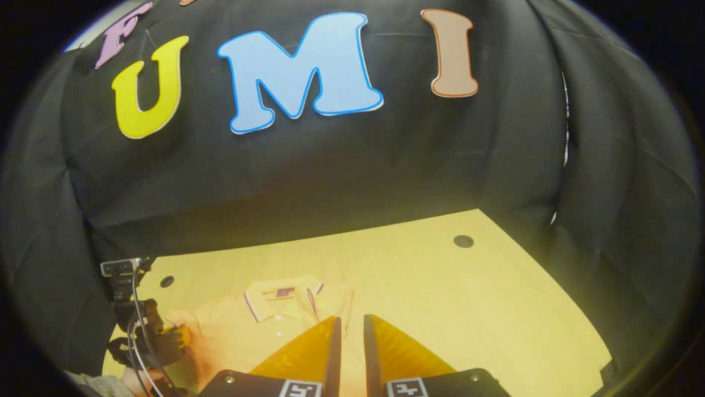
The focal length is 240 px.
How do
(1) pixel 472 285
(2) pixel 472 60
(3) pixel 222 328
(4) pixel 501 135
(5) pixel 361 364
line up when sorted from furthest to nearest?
(4) pixel 501 135 > (2) pixel 472 60 > (1) pixel 472 285 > (3) pixel 222 328 > (5) pixel 361 364

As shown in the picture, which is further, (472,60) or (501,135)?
(501,135)

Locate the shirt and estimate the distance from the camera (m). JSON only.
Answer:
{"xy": [246, 324], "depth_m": 0.360}

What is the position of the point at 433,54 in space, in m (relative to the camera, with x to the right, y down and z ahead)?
(0.198, -0.413, 0.462)

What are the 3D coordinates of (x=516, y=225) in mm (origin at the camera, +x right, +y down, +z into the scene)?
(550, 86, 646)

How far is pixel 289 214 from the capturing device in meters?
0.61

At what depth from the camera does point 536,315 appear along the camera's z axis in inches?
11.32

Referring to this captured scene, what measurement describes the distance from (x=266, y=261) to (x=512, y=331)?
59.2 centimetres

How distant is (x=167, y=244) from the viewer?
58.5 centimetres

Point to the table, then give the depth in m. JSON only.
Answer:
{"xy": [467, 302], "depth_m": 0.370}

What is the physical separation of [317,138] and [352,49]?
25.9 centimetres

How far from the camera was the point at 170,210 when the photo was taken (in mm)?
541

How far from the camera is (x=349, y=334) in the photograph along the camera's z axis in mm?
340

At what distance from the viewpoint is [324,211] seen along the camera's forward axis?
24.61 inches

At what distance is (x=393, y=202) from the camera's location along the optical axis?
644 mm

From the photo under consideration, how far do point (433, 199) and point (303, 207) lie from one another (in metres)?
0.37

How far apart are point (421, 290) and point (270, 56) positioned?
0.66 m

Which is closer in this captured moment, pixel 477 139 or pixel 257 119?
pixel 257 119

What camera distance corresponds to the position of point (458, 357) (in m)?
0.26
